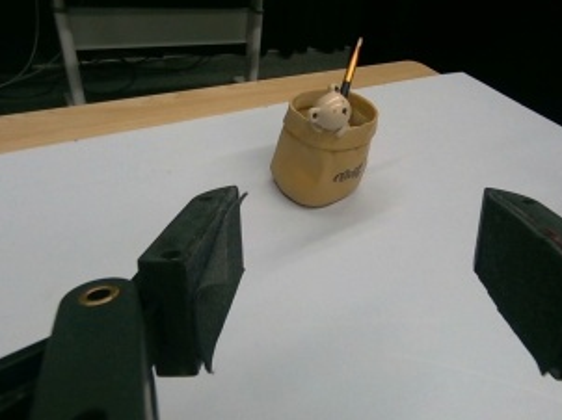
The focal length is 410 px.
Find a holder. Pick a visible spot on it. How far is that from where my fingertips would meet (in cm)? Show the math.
Where the fingertips would meet: at (355, 224), depth ≈ 11.4 cm
Holder: at (324, 147), depth ≈ 31.2 cm
Ahead = object depth - fingertip depth = 31.2 - 11.4 = 19.8 cm
Right of the fingertips ≈ -0.7 cm
Down from the fingertips ≈ -4.6 cm
Total distance = √(ahead² + right² + down²) = √(19.8² + (-0.7)² + (-4.6)²) = 20.3 cm
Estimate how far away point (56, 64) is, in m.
1.710
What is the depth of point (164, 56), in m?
2.058
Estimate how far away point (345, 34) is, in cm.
252.7
